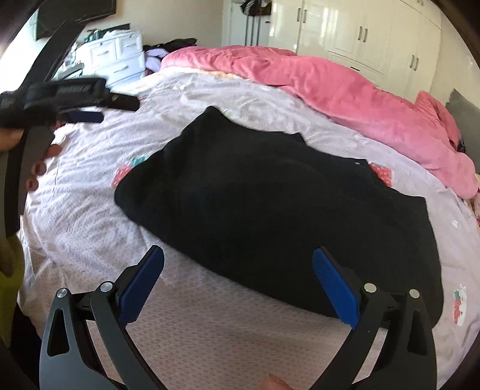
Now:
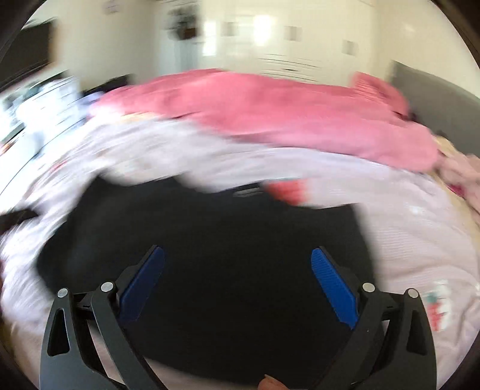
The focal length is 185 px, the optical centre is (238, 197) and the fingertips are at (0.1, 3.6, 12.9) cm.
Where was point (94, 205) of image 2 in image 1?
[207, 138]
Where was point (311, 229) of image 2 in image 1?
[402, 208]
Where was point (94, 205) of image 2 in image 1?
[206, 138]
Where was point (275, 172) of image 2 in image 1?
[369, 156]
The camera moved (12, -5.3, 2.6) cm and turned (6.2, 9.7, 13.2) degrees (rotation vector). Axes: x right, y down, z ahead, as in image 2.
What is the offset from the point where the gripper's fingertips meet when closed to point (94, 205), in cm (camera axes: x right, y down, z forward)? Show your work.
In image 1: (207, 138)
Lens distortion: too large to triangulate
Depth ≈ 21.2 cm
Right of the camera ≈ -21.3 cm
Down from the camera ≈ 1.2 cm
Offset = (right, down, depth) − fingertips = (-21.3, 1.2, 21.2) − (0.1, 3.6, 12.9) = (-21.4, -2.4, 8.3) cm
Between the fingers? no
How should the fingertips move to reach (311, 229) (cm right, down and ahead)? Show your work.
In image 1: (402, 208)
Lens distortion: too large to triangulate
Depth ≈ 21.2 cm
Right of the camera ≈ 9.0 cm
Down from the camera ≈ 4.0 cm
Offset = (right, down, depth) − fingertips = (9.0, 4.0, 21.2) − (0.1, 3.6, 12.9) = (8.9, 0.4, 8.3) cm
Between the fingers? no
